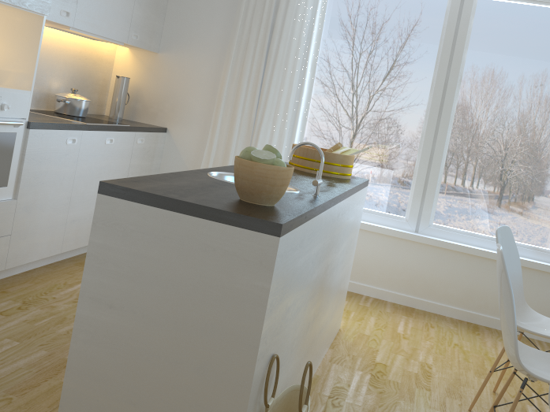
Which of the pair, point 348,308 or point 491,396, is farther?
point 348,308

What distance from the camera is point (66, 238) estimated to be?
14.9 ft

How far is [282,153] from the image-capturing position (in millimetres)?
5429

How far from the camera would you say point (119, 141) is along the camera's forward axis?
4.94 meters

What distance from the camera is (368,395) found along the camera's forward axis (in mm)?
3508

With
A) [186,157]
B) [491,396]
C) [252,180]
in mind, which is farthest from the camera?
[186,157]

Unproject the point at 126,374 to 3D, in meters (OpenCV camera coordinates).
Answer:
(-0.46, 0.52, 2.21)

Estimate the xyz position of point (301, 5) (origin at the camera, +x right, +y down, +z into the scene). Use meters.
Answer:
(0.21, -1.55, 5.31)

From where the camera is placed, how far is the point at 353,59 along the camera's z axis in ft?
17.8

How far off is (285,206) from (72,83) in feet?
11.0

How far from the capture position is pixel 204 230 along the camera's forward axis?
2.11m

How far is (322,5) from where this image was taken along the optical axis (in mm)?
5323

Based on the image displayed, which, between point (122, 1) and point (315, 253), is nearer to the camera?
point (315, 253)

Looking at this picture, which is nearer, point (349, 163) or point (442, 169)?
point (349, 163)

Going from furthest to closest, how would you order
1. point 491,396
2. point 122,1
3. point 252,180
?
point 122,1 → point 491,396 → point 252,180

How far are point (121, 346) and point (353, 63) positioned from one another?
374 cm

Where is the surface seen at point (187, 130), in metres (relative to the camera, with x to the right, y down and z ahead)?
(-0.72, -0.62, 5.70)

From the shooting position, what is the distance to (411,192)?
541 cm

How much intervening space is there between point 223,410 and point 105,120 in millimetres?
3509

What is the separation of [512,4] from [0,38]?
3.60 m

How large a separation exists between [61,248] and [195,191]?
244 centimetres

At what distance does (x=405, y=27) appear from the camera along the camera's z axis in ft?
17.4

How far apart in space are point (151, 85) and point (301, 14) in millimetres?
1398
